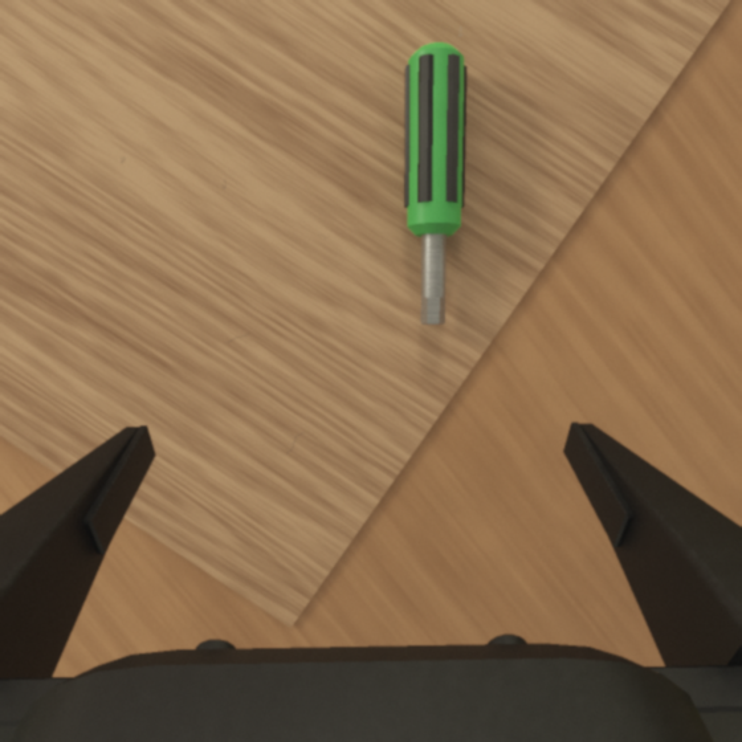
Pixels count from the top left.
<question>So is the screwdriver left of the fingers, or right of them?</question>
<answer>Right, I think.</answer>
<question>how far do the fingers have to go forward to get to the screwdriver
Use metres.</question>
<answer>I'd say 0.086 m.</answer>
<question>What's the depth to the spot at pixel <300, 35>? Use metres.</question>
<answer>Its depth is about 0.185 m.</answer>
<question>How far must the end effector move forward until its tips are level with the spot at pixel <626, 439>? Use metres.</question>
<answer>The spot at pixel <626, 439> is 0.057 m ahead.</answer>
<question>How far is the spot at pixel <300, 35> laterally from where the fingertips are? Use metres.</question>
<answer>That's 0.022 m left.</answer>
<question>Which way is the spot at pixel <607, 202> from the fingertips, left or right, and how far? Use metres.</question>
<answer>0.093 m right.</answer>
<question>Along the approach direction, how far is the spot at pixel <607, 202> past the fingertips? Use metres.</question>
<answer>It's 0.096 m.</answer>
